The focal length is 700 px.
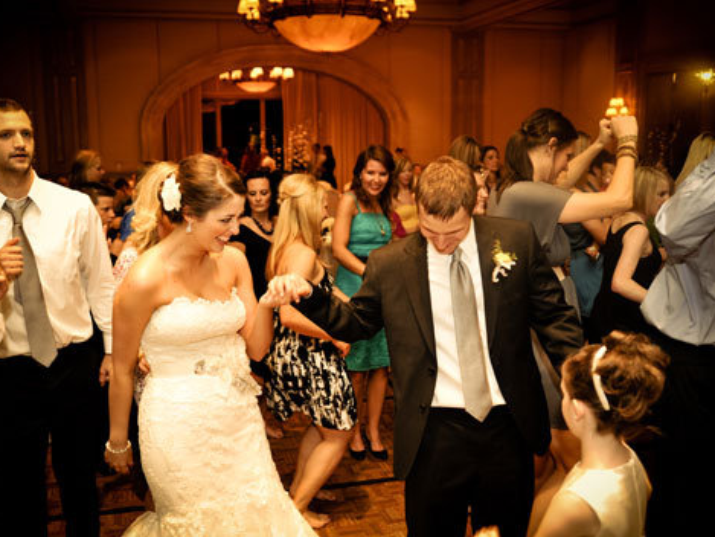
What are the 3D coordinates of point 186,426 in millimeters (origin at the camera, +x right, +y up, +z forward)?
(-544, -503, 2219)

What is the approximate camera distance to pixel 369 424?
155 inches

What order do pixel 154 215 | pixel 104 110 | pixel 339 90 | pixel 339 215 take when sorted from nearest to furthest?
pixel 154 215
pixel 339 215
pixel 104 110
pixel 339 90

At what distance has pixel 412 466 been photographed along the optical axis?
206 cm

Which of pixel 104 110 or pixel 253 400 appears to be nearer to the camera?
pixel 253 400

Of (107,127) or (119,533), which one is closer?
(119,533)

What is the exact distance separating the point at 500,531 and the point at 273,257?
1554mm

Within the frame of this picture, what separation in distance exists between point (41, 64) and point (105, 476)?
8.97 m

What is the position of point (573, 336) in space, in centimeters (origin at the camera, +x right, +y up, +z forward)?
(64, -20, 208)

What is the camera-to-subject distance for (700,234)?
7.67ft

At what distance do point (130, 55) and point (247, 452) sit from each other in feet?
34.1

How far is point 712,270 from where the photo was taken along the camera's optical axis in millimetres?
2477

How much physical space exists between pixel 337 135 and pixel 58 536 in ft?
41.7

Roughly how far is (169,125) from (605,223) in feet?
42.4

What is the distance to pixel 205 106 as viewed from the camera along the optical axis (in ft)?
54.3

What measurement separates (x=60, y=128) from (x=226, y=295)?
388 inches

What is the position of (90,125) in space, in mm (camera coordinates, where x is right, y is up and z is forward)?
(-4328, 2312, 11286)

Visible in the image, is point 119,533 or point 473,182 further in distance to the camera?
point 119,533

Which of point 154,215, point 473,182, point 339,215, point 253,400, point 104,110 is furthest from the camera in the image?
point 104,110

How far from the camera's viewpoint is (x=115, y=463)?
235cm

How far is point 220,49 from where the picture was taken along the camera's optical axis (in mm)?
11595

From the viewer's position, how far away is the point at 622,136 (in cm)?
249

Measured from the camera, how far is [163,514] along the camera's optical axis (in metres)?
2.27
